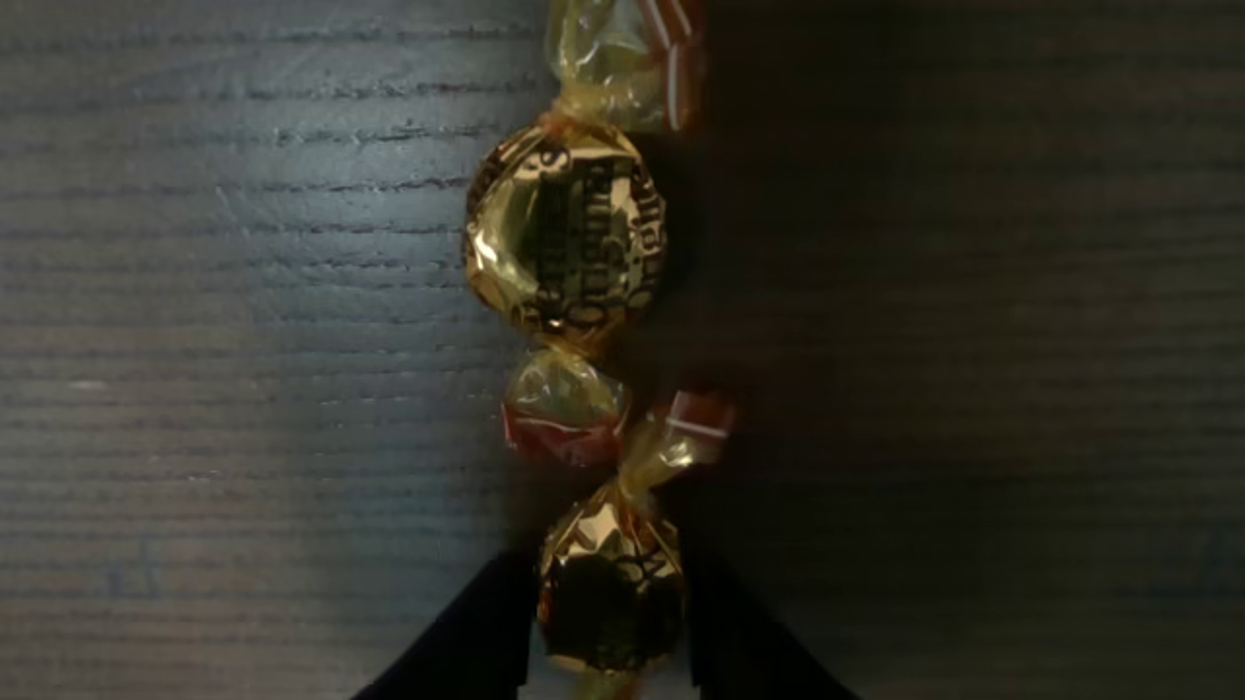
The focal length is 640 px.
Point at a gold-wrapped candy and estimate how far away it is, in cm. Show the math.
Location: (611, 562)
Edges: (557, 525), (680, 555)
Size in the image = sqrt((680 - 557)**2 + (555 - 525)**2) = 127 px
Actual size ~ 1.6 cm
Distance from the camera = focal length * actual size / size in the image = 640 * 1.6 / 127 = 8.1 cm
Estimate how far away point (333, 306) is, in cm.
8.6
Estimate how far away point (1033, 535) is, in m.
0.092
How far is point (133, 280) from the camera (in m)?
0.087
